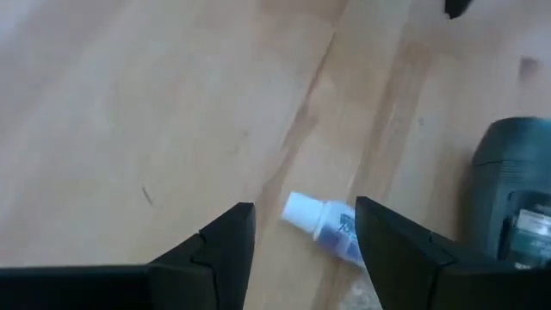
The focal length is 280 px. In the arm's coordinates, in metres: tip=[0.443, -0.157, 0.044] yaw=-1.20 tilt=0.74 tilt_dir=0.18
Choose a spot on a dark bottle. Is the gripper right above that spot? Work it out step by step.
Dark bottle: at (515, 202)
Going straight down, the gripper lands at: (284, 222)
Error right in the image ≈ 0.105 m
Error up in the image ≈ 0.006 m
Image right, in the arm's axes = (cos(yaw), sin(yaw)) = (cos(-1.20), sin(-1.20)) = (0.362, -0.932)
Image up, in the arm's axes = (-sin(yaw), cos(yaw)) = (0.932, 0.362)
Move = error right * image right + error up * image up = 0.105 * (0.362, -0.932) + 0.006 * (0.932, 0.362) = (0.044, -0.096) m
Target = tip + move = (0.443, -0.157) + (0.044, -0.096) = (0.487, -0.253) m
Distance to move = sqrt(0.044^2 + (-0.096)^2) = 0.106 m
Lined up (within 0.02 m)? 0.106 >= 0.02, so no
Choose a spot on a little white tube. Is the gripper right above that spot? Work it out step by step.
Little white tube: at (325, 228)
Going straight down, the gripper lands at: (284, 222)
Error right in the image ≈ 0.019 m
Error up in the image ≈ -0.004 m
Image right, in the arm's axes = (cos(yaw), sin(yaw)) = (cos(-1.20), sin(-1.20)) = (0.362, -0.932)
Image up, in the arm's axes = (-sin(yaw), cos(yaw)) = (0.932, 0.362)
Move = error right * image right + error up * image up = 0.019 * (0.362, -0.932) + (-0.004) * (0.932, 0.362) = (0.003, -0.019) m
Target = tip + move = (0.443, -0.157) + (0.003, -0.019) = (0.446, -0.176) m
Distance to move = sqrt(0.003^2 + (-0.019)^2) = 0.019 m
Lined up (within 0.02 m)? 0.019 < 0.02, so yes
